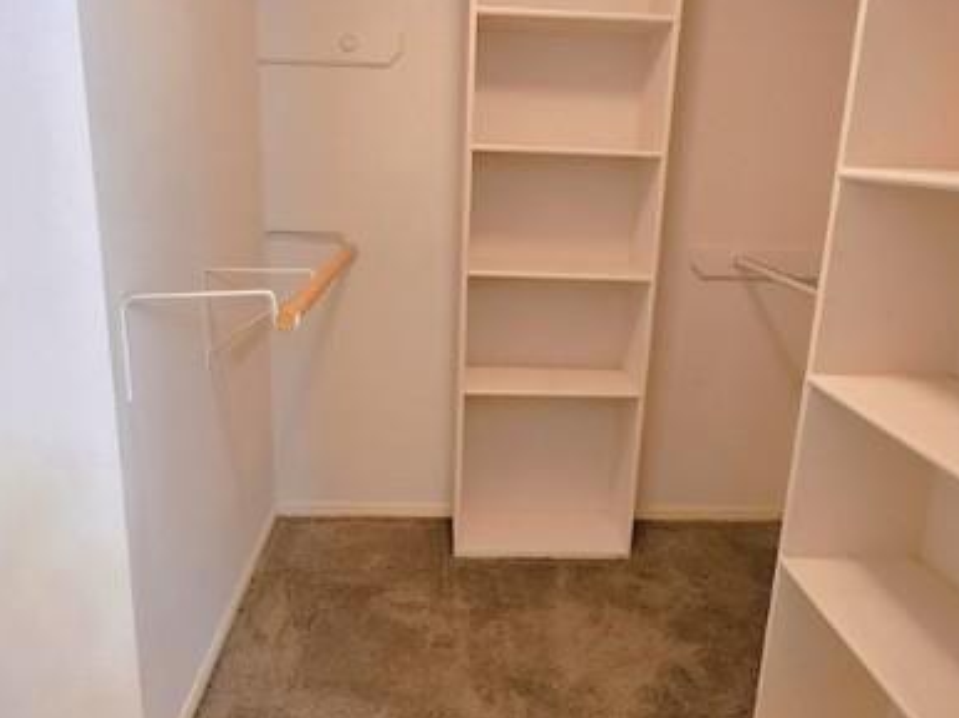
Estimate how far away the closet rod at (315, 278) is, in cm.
159.0
